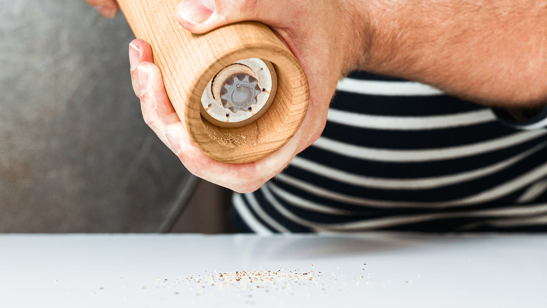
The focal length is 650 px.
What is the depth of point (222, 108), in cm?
28.5
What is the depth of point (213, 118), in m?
0.287
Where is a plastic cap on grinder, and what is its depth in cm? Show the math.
Pixel: (239, 93)
Edges: (205, 118), (273, 68)
Size in the image = sqrt((273 - 205)^2 + (118 - 68)^2) = 84 px
Actual size ≈ 3.7 cm
Depth = focal length * actual size / size in the image = 650 * 3.7 / 84 = 28.6 cm
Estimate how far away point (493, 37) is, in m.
0.360
